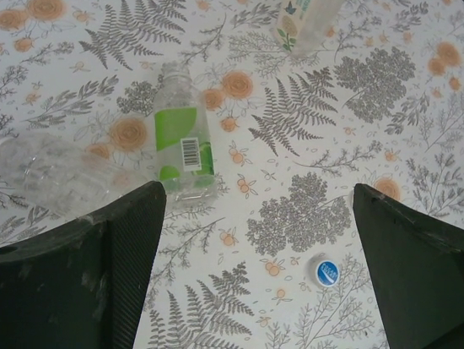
Operator: Would a left-to-right scan of this photo reach the labelled bottle located at (180, 141) before the blue cap located at (326, 271)?
Robot: yes
Operator: If the arm was aimed at the blue cap located at (326, 271) but stopped at the labelled bottle located at (180, 141), on which side of its target did it miss, right or left?
Robot: left
